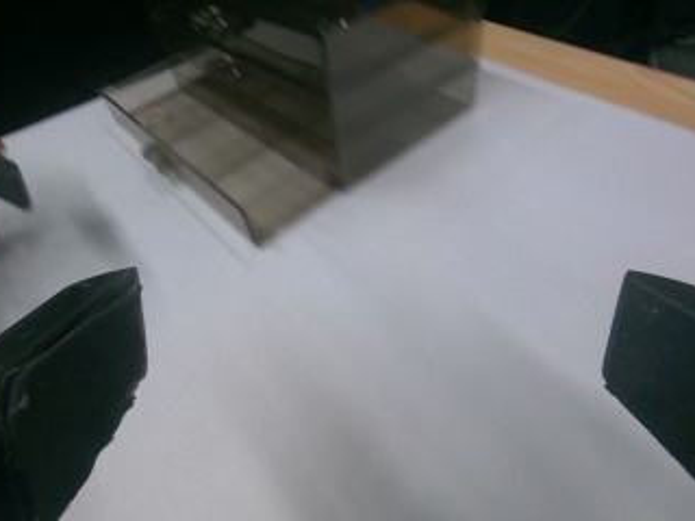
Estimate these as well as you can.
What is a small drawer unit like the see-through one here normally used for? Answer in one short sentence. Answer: It is used to store and organise small items.
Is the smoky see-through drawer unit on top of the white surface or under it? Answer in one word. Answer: On
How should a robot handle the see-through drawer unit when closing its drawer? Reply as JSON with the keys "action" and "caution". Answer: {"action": "push the front of the drawer gently and straight in", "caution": "avoid hard force that could crack the plastic or slide the unit"}
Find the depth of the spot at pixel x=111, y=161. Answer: It's roughly 364 millimetres from the lens.
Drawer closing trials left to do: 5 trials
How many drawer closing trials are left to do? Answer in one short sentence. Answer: There are 5 trials left to do.
